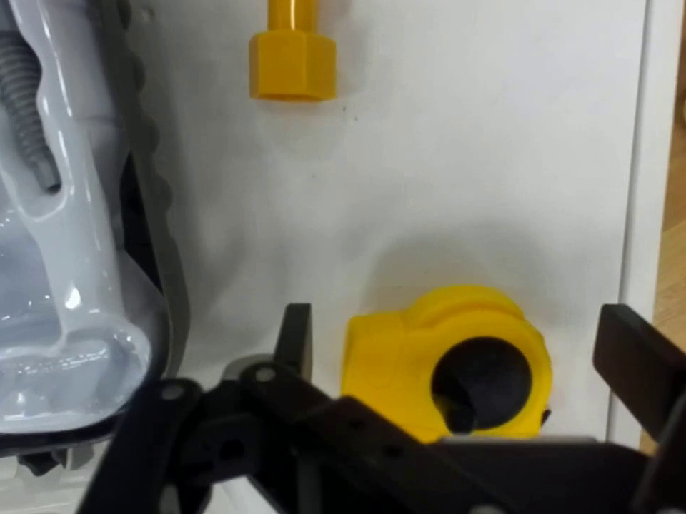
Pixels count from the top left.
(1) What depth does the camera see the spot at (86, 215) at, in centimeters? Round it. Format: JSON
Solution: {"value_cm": 14}
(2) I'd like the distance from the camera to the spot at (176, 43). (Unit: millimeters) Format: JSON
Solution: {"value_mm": 183}
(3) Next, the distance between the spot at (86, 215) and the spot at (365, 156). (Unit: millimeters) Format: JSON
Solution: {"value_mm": 89}
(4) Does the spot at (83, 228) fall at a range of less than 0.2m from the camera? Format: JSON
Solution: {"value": true}
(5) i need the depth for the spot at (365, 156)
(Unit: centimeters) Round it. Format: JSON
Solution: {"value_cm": 18}
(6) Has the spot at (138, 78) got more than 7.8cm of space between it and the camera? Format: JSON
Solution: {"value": true}
